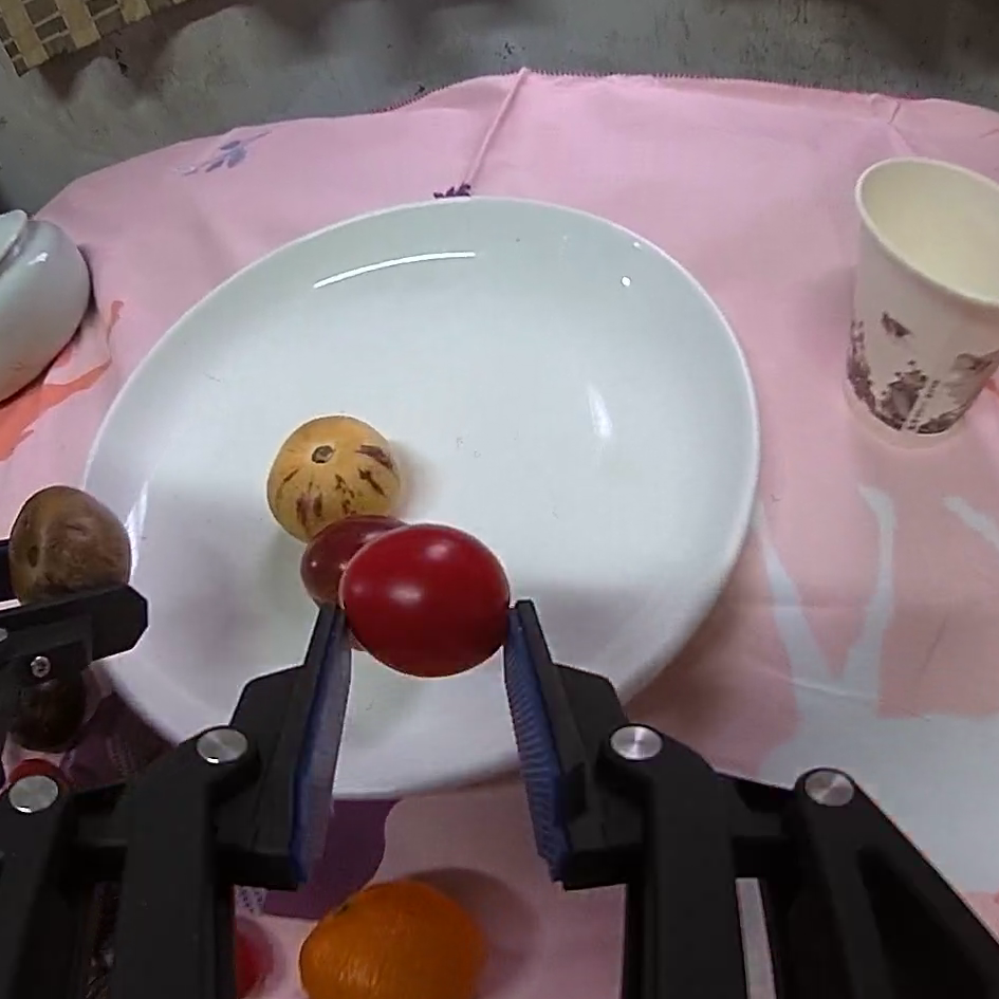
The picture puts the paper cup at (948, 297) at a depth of 130 mm.
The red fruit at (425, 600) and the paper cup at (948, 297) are 157 mm apart.
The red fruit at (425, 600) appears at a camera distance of 112 mm.
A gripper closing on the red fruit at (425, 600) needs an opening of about 31 mm.
